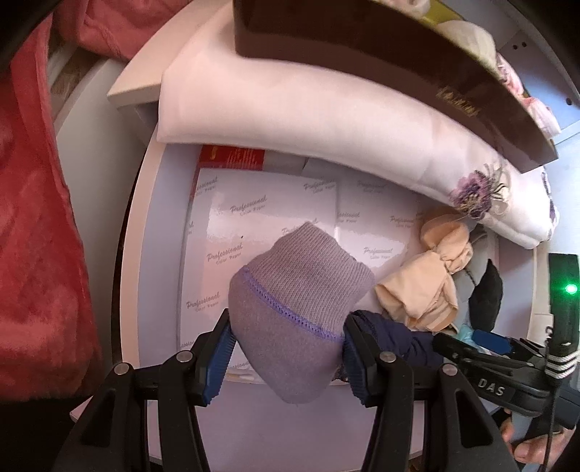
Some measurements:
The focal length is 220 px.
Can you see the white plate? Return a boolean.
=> False
